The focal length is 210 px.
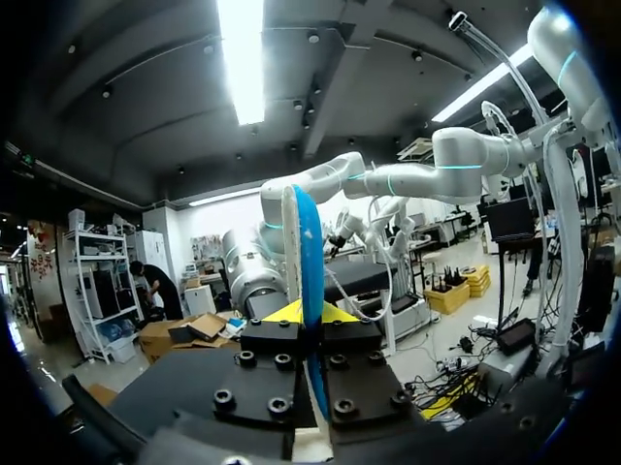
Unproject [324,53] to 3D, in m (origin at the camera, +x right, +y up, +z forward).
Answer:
(0.155, 2.231, 1.927)

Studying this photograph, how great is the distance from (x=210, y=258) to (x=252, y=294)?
4776 mm

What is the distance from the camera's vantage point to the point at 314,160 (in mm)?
4638

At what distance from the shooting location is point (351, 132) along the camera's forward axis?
4322 mm

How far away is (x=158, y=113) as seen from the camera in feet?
6.918

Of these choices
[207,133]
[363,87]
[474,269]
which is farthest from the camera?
[207,133]

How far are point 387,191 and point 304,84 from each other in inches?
111.60

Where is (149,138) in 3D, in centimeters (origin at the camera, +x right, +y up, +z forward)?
(-288.8, 158.8, 252.6)

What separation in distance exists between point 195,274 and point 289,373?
4.884 metres

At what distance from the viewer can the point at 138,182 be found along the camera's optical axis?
3178 millimetres

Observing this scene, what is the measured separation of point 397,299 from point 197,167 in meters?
4.772

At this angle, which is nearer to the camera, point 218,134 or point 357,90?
point 357,90

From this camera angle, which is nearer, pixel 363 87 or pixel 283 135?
pixel 363 87

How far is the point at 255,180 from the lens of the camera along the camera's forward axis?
440.8 centimetres

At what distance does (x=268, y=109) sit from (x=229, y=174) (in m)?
1.938

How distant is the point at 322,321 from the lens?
0.087 m

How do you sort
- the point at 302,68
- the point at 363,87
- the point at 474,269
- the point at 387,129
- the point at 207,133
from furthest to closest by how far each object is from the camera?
the point at 387,129 → the point at 207,133 → the point at 363,87 → the point at 302,68 → the point at 474,269

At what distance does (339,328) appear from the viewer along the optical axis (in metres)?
0.079

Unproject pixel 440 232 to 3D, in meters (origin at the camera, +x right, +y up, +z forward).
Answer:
(3.663, -0.139, 5.082)

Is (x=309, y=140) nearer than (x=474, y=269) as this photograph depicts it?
No

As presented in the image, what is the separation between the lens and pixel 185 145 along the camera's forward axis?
3.207 metres

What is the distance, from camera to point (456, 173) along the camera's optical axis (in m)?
0.356

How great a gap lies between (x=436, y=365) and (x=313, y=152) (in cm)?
427.5
